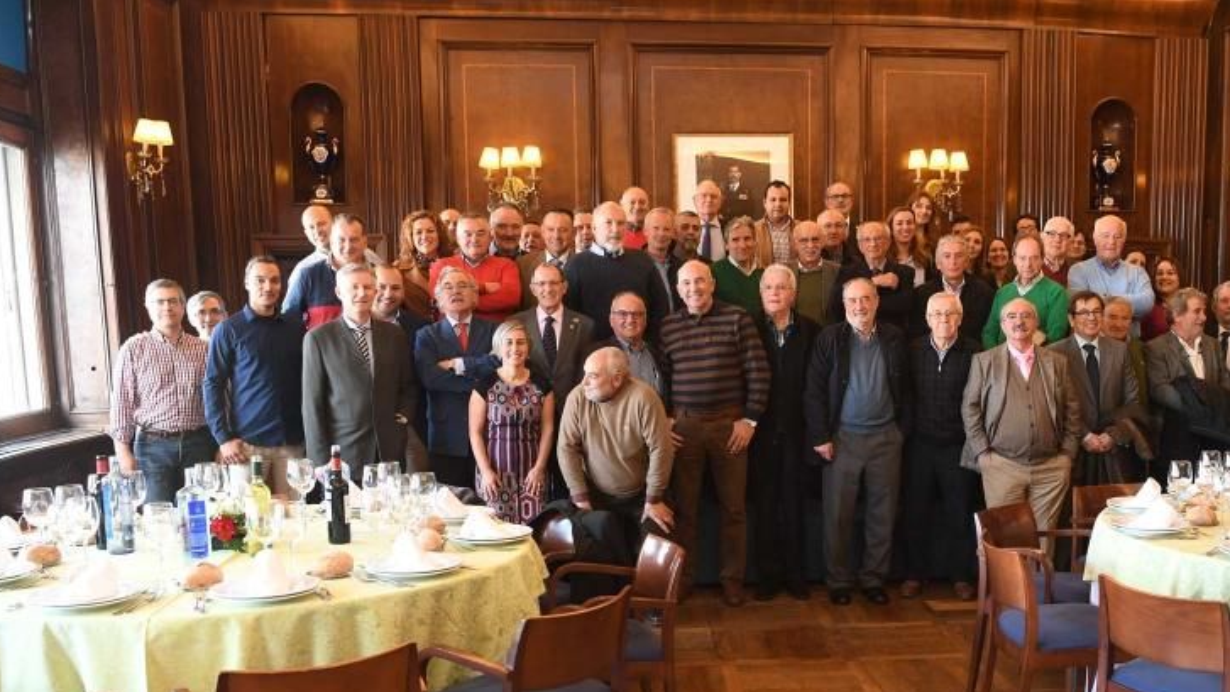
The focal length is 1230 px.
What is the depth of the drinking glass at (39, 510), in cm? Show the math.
Endpoints: (39, 487), (36, 539)
Physical span: about 16.2 cm
Span in the image = sqrt((39 - 36)^2 + (539 - 487)^2) = 52 px
Depth = focal length * physical span / span in the image = 1230 * 16.2 / 52 = 383.2 cm
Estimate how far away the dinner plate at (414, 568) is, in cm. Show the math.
Endpoints: (363, 572), (462, 564)
Physical span: about 28.9 cm
Span in the image = sqrt((462 - 363)^2 + (572 - 564)^2) = 99 px
Depth = focal length * physical span / span in the image = 1230 * 28.9 / 99 = 359.1 cm
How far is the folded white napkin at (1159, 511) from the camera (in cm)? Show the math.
Endpoints: (1127, 523), (1184, 523)
Physical span: about 19.7 cm
Span in the image = 1184 - 1127 = 57 px
Depth = focal length * physical span / span in the image = 1230 * 19.7 / 57 = 425.1 cm
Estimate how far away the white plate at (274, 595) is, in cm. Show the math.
Endpoints: (209, 597), (319, 588)
Physical span: about 29.4 cm
Span in the image = sqrt((319 - 209)^2 + (597 - 588)^2) = 110 px
Depth = focal length * physical span / span in the image = 1230 * 29.4 / 110 = 328.7 cm
